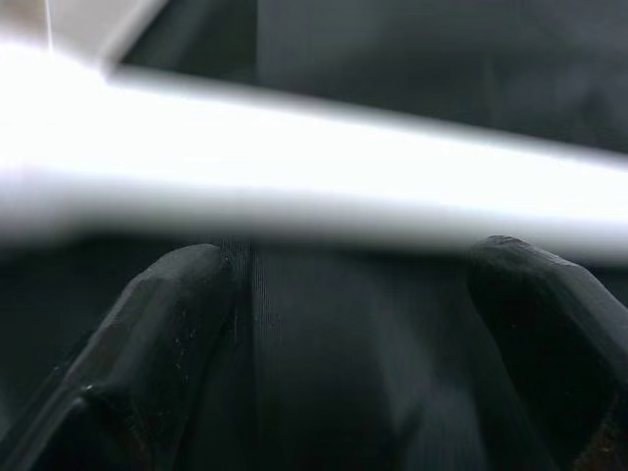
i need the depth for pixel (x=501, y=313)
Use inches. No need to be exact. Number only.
3
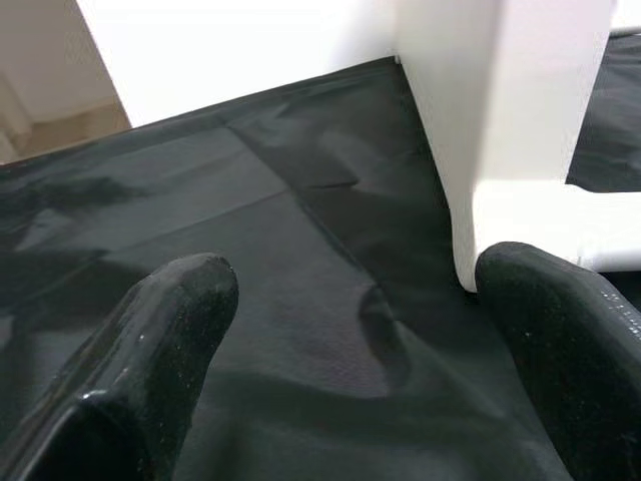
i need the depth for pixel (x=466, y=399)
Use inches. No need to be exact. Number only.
6
